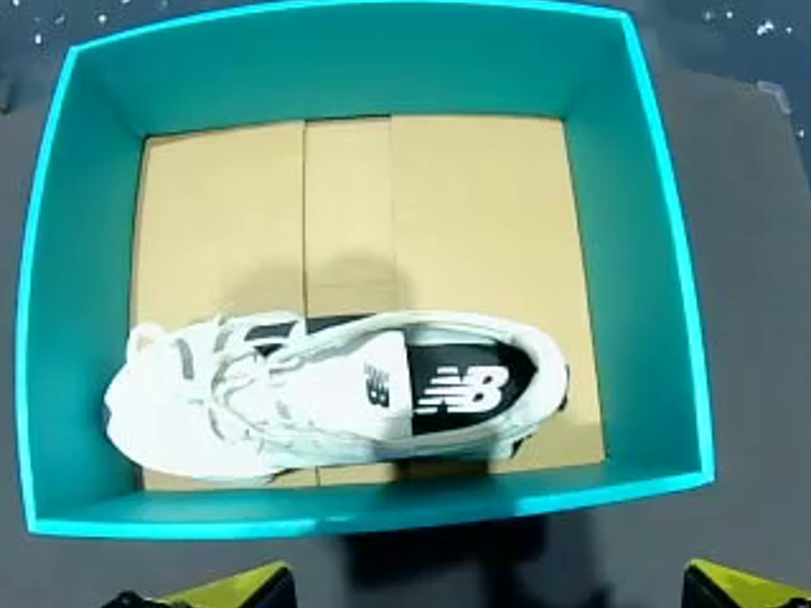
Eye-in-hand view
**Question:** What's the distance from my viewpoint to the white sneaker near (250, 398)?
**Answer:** 0.271 m

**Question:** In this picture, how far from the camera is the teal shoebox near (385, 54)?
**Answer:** 0.310 m

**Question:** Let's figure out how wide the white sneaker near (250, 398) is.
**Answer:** 0.075 m

